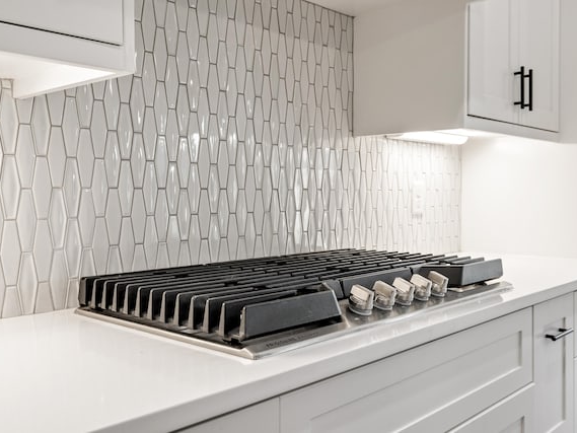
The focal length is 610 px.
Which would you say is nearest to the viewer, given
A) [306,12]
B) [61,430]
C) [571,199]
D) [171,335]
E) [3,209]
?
[61,430]

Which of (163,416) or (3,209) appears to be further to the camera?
(3,209)

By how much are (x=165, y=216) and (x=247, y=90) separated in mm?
477

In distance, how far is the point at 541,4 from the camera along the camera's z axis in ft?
7.64

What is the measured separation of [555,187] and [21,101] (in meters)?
2.02

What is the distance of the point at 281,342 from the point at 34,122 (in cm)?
76

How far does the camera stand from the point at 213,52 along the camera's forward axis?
171 centimetres

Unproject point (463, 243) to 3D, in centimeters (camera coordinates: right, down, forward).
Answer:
(80, 12, 274)

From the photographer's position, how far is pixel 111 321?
1.22m

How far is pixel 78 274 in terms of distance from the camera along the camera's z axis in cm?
141

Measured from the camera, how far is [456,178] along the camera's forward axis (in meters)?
2.71

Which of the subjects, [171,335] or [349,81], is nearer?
[171,335]

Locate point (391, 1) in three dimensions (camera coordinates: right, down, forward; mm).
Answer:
(348, -723, 2035)

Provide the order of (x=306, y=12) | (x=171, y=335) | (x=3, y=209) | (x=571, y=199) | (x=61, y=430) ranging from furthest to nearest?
(x=571, y=199), (x=306, y=12), (x=3, y=209), (x=171, y=335), (x=61, y=430)

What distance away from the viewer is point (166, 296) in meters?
1.13

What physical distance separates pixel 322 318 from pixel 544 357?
2.88 feet

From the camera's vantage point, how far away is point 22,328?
118 centimetres

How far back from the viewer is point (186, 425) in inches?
29.9

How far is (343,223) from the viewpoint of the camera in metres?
2.14

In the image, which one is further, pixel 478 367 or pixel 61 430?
pixel 478 367

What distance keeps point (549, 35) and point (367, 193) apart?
0.98 meters

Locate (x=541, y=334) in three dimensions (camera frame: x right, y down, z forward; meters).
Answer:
(0.68, 0.32, 1.63)

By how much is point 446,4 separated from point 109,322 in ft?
4.65
